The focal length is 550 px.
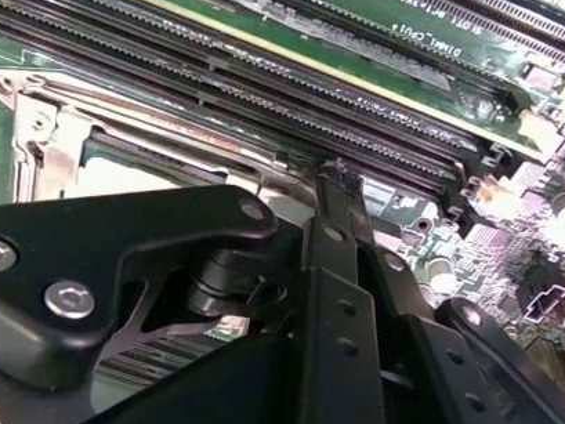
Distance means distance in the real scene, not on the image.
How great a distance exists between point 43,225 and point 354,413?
55 millimetres

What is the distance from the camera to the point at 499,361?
110 millimetres

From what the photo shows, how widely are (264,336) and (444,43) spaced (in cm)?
8.8

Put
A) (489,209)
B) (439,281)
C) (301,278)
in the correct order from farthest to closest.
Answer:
1. (439,281)
2. (489,209)
3. (301,278)

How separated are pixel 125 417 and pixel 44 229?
0.034 meters

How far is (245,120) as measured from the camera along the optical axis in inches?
5.84

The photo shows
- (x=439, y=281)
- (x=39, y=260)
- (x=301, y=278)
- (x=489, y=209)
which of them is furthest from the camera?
(x=439, y=281)

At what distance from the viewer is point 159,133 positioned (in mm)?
153

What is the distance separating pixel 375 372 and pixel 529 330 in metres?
0.126

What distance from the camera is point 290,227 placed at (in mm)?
128

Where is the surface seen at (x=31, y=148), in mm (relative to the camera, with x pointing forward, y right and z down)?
(159, -73, -18)

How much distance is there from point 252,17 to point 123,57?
0.046 meters

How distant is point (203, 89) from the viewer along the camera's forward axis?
0.144m

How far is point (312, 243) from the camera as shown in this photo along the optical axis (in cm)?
11.8

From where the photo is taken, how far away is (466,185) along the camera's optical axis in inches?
5.52

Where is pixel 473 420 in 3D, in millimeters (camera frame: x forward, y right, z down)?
(78, 28, 30)

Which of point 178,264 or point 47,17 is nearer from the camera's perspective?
point 178,264

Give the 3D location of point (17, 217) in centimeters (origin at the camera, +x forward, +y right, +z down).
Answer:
(8.4, -4.1, 0.1)

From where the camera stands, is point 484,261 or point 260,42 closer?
point 260,42

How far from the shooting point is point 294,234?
4.95 inches

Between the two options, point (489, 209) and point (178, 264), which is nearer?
point (178, 264)

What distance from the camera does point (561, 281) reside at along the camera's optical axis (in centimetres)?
15.8

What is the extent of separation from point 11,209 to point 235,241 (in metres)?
0.040
